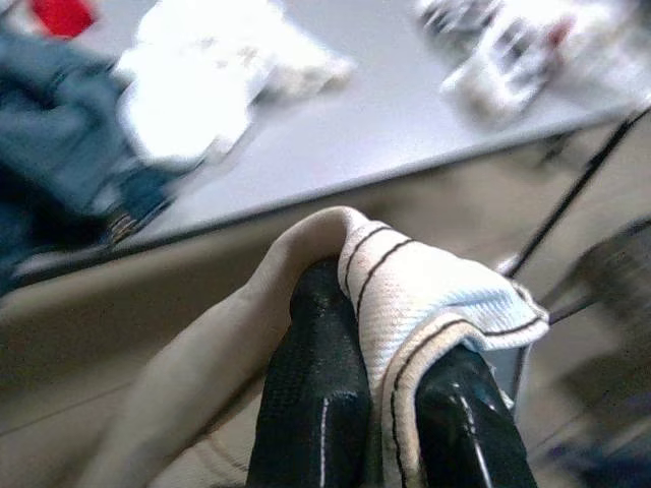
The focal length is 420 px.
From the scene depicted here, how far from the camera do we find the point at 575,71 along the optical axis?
0.574 m

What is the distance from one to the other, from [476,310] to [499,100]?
20.40 inches

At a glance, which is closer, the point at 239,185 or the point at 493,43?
the point at 239,185

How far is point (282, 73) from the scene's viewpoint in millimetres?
464

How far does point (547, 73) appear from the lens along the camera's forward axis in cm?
58.2

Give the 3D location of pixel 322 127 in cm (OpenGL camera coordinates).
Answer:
(-0.4, 13.1, -45.2)

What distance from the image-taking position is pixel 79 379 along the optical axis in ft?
2.858

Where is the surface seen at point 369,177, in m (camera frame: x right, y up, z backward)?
(0.044, 0.069, -0.413)

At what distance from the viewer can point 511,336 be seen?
0.070m

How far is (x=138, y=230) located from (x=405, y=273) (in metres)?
0.307

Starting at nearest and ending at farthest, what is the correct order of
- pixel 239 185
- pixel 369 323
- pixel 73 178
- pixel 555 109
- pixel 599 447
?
pixel 369 323 < pixel 73 178 < pixel 239 185 < pixel 555 109 < pixel 599 447

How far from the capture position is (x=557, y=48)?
1.906 ft

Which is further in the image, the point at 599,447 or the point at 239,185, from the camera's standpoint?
the point at 599,447

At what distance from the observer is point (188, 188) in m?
0.366

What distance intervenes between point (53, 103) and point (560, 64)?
62.7 centimetres

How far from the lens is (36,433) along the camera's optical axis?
81.9cm

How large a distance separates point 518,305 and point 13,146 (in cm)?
29.6

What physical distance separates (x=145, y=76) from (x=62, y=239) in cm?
16.1

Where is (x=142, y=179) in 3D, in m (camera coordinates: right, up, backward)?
(-0.146, 0.053, -0.325)

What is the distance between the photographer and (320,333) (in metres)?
0.066

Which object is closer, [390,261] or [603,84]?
[390,261]

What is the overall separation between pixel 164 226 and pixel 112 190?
4.9 centimetres

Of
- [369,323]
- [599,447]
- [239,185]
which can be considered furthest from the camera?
[599,447]
